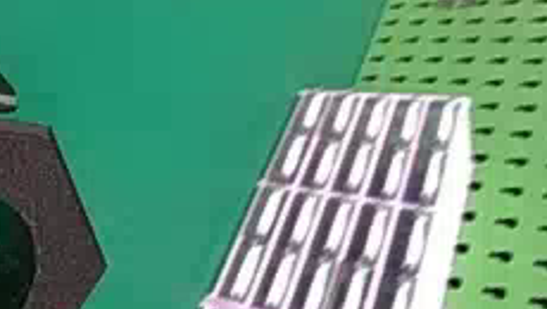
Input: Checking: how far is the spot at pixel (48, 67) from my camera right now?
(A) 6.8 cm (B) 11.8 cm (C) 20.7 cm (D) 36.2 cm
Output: (D) 36.2 cm
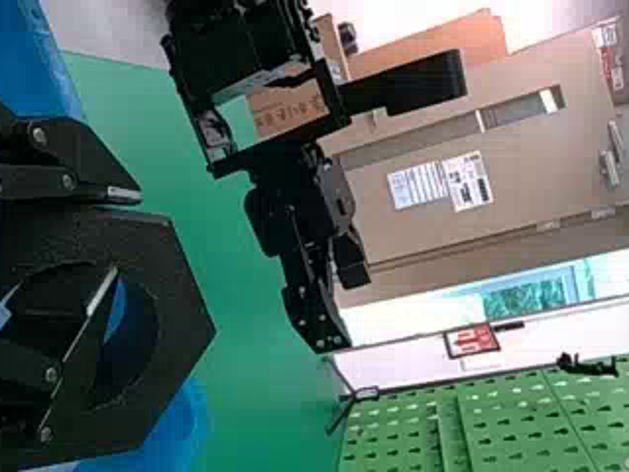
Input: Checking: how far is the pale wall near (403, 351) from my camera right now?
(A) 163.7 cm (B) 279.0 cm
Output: (A) 163.7 cm
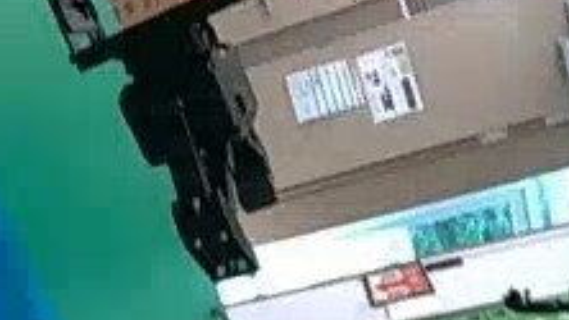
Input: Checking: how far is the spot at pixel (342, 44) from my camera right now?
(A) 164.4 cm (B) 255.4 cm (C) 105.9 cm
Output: (B) 255.4 cm
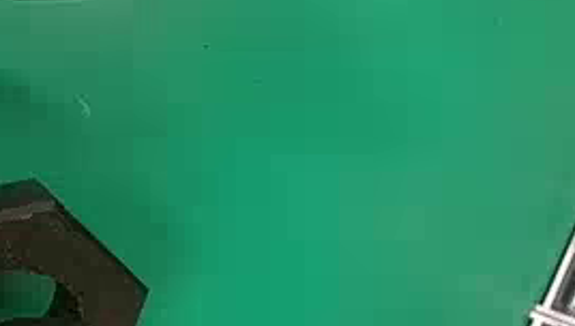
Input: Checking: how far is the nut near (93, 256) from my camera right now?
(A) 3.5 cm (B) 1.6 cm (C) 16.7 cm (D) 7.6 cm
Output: (C) 16.7 cm
